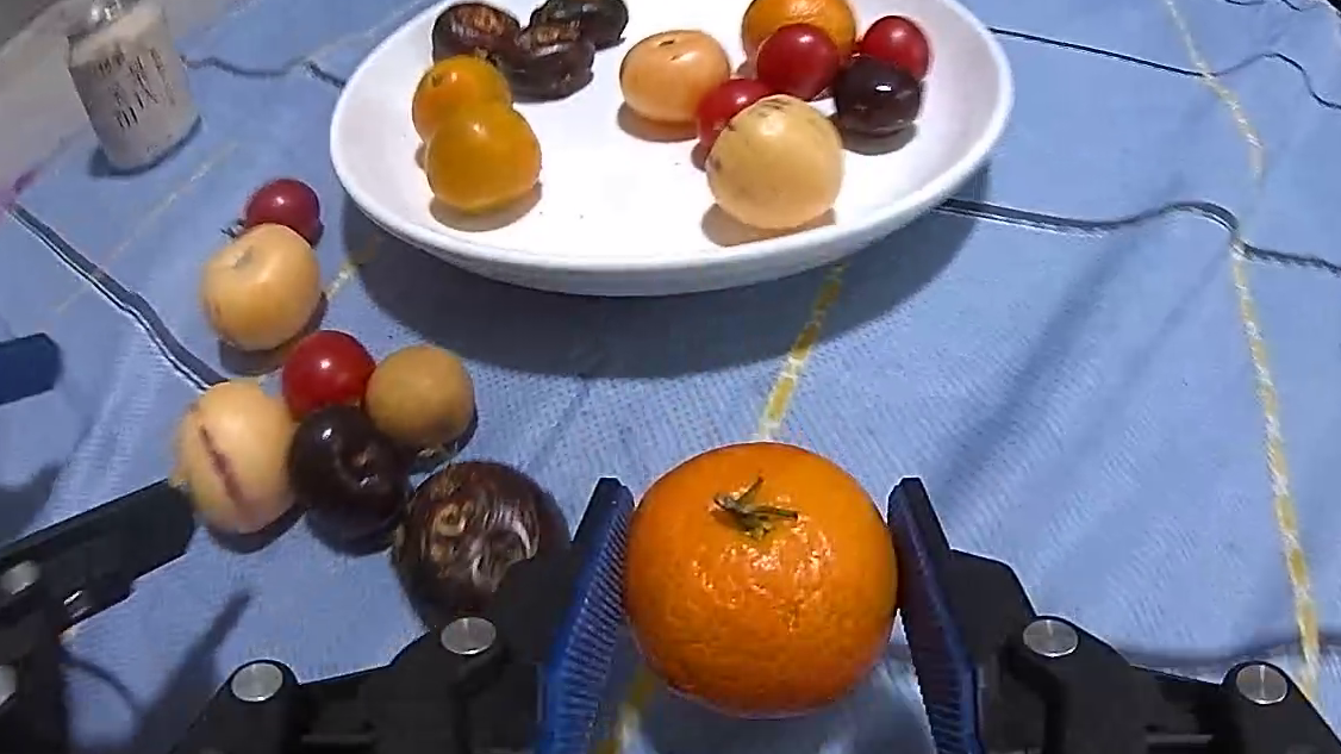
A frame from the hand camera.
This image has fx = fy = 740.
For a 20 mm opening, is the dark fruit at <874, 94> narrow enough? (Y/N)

N

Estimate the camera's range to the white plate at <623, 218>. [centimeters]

about 23.2 cm

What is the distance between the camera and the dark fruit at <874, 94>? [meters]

about 0.245 m

